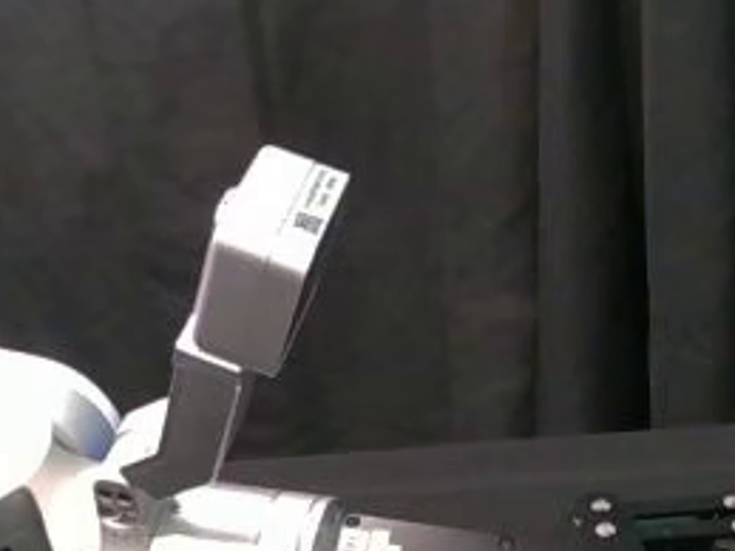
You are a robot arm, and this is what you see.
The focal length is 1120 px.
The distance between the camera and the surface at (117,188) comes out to 123 cm.
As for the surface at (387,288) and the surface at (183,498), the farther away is the surface at (387,288).
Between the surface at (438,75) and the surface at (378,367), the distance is 33 cm.
